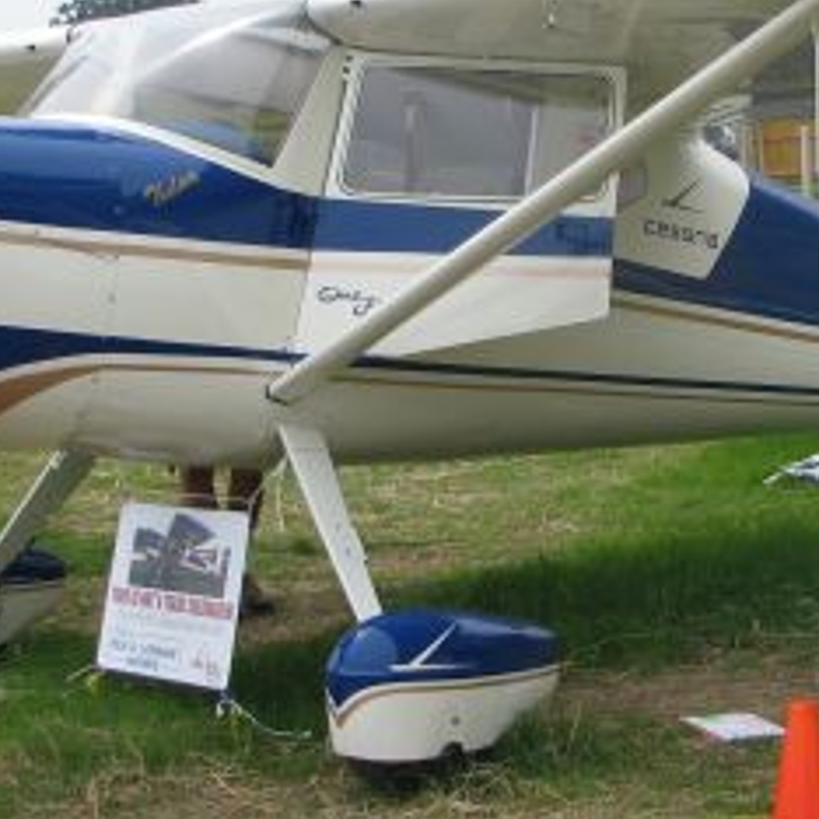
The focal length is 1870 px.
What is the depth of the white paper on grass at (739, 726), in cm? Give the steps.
Endpoints: (686, 725), (782, 726)
Physical span ~ 28.6 cm
Span in the image = sqrt((782 - 686)**2 + (726 - 725)**2) = 96 px
Depth = focal length * physical span / span in the image = 1870 * 28.6 / 96 = 557.1 cm
